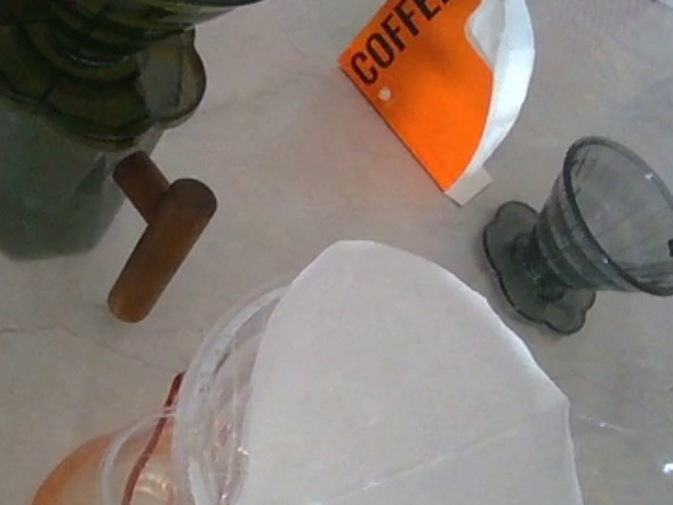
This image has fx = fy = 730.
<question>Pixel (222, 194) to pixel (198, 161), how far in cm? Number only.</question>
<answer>2.3</answer>
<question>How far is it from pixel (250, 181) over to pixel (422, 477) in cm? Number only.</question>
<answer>27.4</answer>
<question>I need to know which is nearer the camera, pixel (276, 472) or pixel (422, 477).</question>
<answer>pixel (276, 472)</answer>
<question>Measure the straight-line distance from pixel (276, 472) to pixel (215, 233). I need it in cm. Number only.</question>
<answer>25.8</answer>
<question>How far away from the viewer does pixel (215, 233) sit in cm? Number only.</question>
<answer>38.4</answer>
